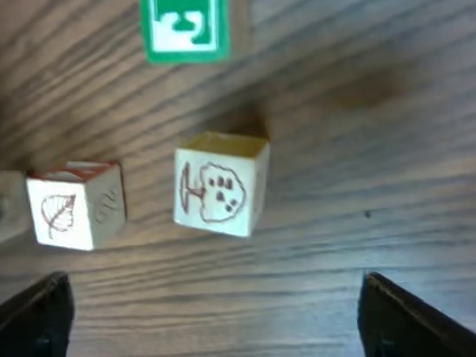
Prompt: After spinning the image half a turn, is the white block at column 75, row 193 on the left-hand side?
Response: no

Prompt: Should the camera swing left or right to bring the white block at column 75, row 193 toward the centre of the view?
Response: left

